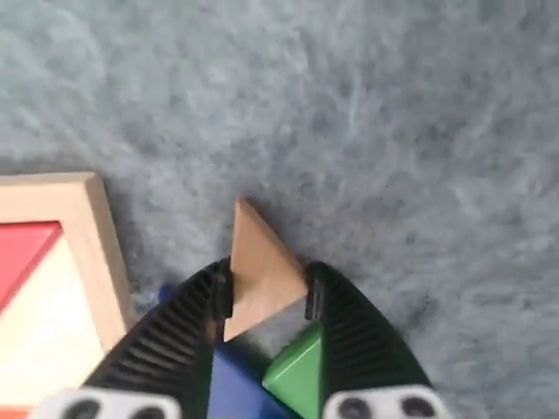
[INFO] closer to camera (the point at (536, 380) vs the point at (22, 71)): The point at (22, 71).
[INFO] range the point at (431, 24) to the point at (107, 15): 7.5 centimetres.
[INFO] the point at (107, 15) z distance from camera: 9.3 centimetres.
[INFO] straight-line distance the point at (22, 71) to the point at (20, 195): 3.1 centimetres.
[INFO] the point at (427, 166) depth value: 10.6 centimetres.
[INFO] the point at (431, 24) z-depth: 9.2 centimetres.
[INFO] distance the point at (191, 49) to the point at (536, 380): 15.3 centimetres.
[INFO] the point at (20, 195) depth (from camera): 10.4 centimetres.
